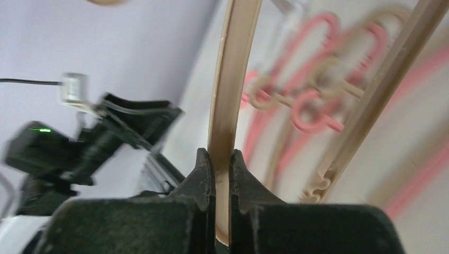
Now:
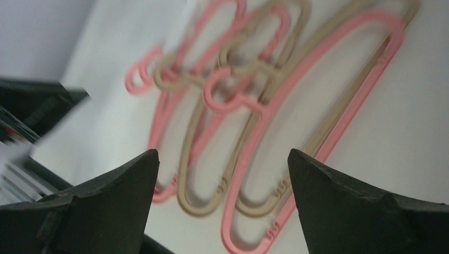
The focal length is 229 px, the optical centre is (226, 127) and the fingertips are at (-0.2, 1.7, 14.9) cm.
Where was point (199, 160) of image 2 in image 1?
[284, 172]
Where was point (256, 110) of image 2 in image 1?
[340, 132]
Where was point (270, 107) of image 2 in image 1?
[355, 130]
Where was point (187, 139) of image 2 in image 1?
[274, 153]
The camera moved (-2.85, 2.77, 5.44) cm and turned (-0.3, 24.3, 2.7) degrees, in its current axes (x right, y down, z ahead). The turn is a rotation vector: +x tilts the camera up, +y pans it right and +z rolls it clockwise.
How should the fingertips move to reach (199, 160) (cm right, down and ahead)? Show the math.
In image 1: (284, 172)
Lens distortion: small, but there's too little parallax to triangulate reliably
Estimated depth ~ 40.3 cm
Right of the camera = (x - centre x) * depth / focal length = (199 - 226) * 40.3 / 229 = -4.8 cm
Down from the camera = (y - centre y) * depth / focal length = (160 - 127) * 40.3 / 229 = 5.8 cm
From the fingertips = (right, down, depth) - fingertips = (-4.8, 5.8, 40.3) - (-0.2, 1.7, 14.9) = (-4.6, 4.1, 25.4) cm
Between the fingers? no
